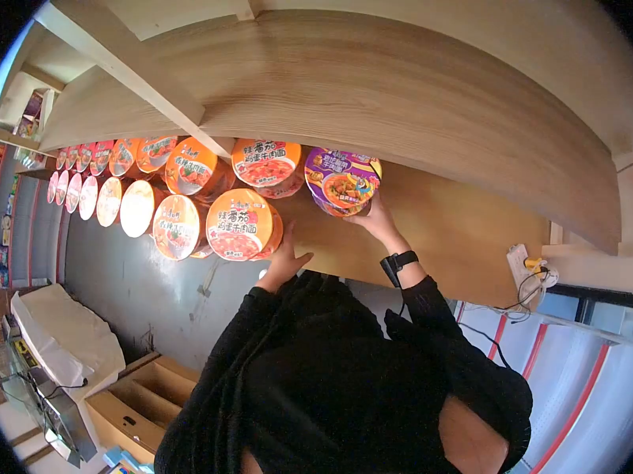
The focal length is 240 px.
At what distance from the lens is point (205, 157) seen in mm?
436

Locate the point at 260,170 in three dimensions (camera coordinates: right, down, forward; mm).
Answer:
(-104, -123, 430)

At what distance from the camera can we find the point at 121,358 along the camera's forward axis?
104.5 cm

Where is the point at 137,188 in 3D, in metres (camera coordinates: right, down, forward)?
(-0.417, -0.119, 0.447)

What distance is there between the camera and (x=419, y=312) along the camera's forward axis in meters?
0.389

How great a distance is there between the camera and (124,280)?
138.0 centimetres

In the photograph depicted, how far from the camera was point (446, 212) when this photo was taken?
0.549 metres

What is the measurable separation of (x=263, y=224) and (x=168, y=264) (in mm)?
1298

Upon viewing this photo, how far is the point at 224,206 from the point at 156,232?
17.5 cm

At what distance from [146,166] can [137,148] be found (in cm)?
7.3

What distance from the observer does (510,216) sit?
491 millimetres

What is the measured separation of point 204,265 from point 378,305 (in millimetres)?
1151

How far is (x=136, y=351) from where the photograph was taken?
50.53 inches

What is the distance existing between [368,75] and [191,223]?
0.403 metres

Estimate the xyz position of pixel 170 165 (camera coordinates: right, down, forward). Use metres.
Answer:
(-0.317, -0.158, 0.445)

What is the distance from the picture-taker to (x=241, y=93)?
300 mm

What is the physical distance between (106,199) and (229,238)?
406 mm

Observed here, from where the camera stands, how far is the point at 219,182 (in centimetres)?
51.3
